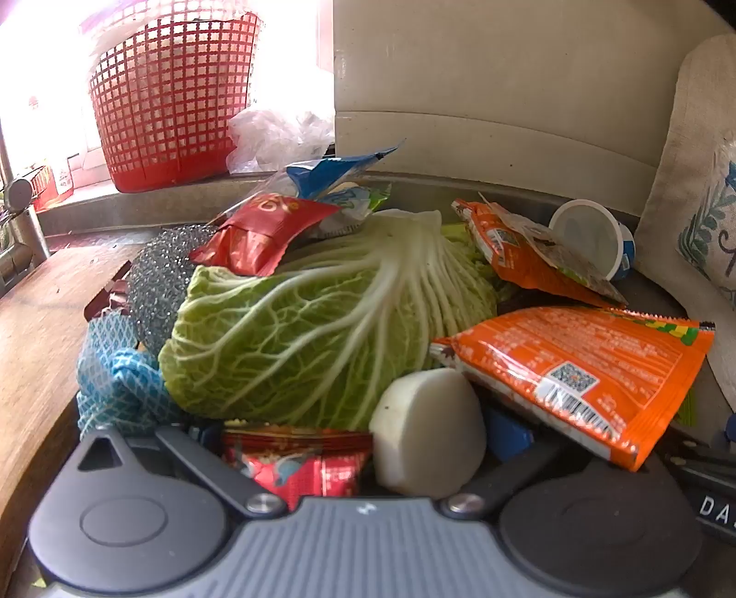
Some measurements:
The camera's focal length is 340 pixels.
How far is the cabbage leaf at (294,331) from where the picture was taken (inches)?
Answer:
about 4in
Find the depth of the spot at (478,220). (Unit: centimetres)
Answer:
about 18cm
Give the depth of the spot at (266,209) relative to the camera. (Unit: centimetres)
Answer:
about 14cm
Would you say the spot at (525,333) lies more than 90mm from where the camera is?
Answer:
yes
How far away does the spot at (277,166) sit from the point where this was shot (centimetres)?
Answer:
about 30cm
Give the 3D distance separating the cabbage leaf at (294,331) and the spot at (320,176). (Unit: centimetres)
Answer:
about 8cm
